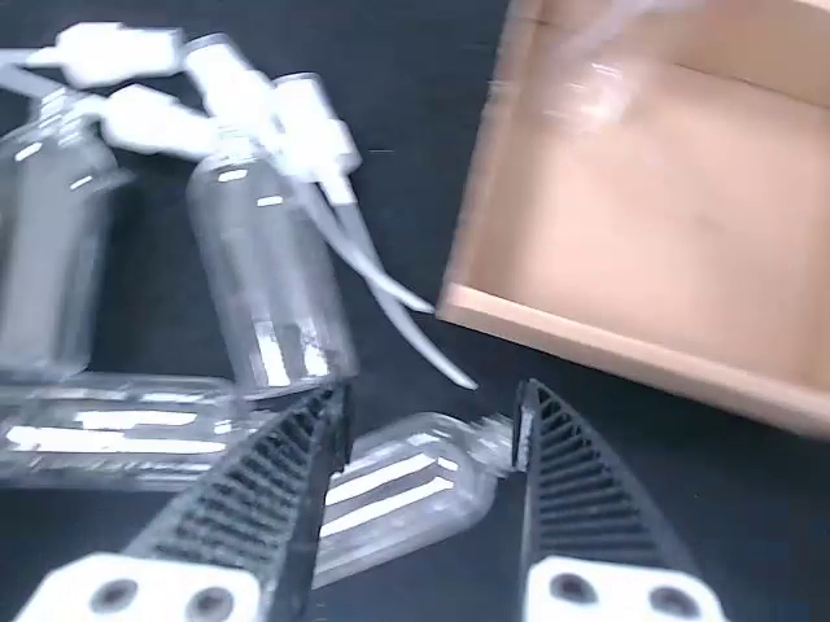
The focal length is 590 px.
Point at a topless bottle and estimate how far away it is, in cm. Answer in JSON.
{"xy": [388, 493], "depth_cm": 23.0}
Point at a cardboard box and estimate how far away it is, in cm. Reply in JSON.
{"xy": [585, 344], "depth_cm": 18.5}
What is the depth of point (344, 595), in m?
0.229
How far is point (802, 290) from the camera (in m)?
0.244
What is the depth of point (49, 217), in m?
0.222
